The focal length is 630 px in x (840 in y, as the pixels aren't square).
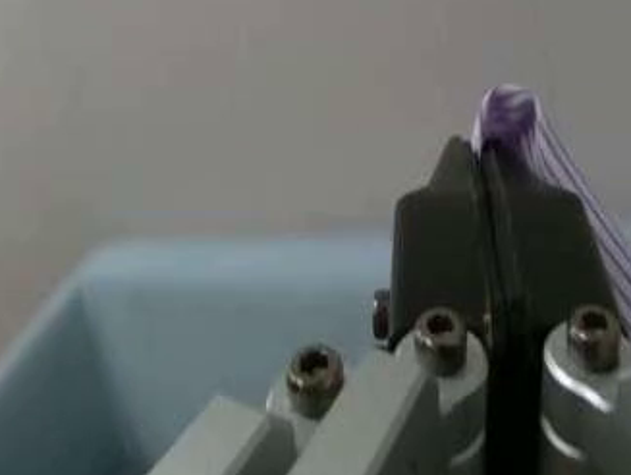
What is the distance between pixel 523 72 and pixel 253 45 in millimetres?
476

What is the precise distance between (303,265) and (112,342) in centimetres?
67.5

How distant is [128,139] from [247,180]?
0.39m

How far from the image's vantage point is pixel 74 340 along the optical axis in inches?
57.08

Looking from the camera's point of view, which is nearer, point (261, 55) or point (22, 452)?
point (261, 55)

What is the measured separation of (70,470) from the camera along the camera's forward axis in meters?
1.41

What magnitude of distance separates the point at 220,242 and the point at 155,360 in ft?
0.86

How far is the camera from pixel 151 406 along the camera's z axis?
1430mm

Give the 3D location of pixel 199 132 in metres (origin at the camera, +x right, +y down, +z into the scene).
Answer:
(-0.210, -0.148, 1.204)

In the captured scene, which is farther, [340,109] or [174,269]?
[174,269]

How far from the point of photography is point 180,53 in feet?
3.83

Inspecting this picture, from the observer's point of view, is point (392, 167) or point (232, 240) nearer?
point (392, 167)

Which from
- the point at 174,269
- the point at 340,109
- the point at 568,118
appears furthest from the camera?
the point at 174,269

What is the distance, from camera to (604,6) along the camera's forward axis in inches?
23.53

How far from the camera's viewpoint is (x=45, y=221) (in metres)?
1.80

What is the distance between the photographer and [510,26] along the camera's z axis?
2.245 feet

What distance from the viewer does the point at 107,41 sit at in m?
1.34

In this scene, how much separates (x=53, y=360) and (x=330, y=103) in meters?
0.81

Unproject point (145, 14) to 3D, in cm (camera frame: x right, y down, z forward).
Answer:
(-31.1, -31.2, 120.6)

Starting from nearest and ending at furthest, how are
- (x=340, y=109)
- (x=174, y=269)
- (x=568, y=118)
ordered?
(x=568, y=118)
(x=340, y=109)
(x=174, y=269)

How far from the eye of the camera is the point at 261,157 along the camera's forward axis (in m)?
1.09

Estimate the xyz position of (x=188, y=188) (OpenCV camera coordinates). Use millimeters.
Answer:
(-247, -76, 1295)

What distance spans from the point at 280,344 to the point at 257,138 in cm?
26.6
